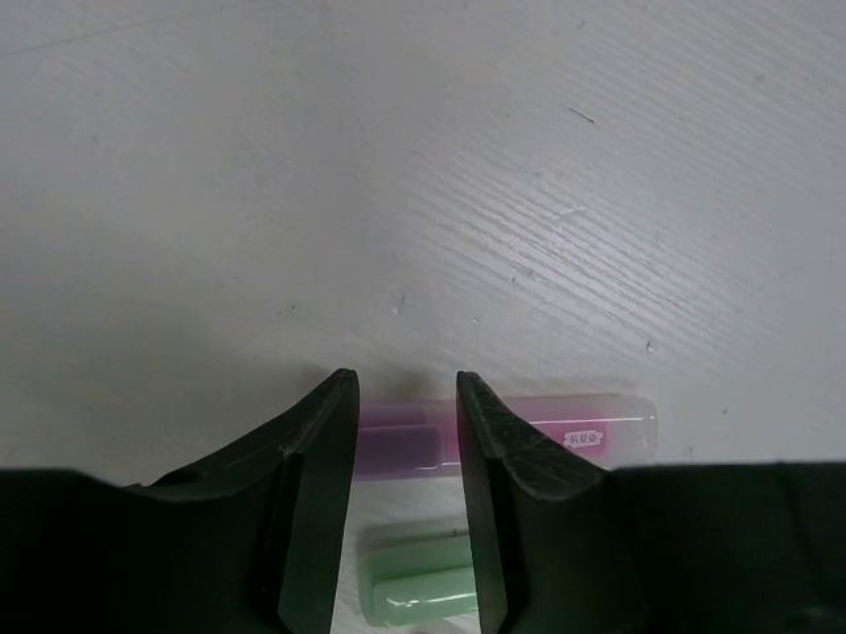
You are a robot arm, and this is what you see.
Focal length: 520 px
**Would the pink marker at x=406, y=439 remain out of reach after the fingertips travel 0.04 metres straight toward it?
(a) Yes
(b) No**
b

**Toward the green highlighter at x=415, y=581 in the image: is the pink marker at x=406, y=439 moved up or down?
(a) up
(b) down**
b

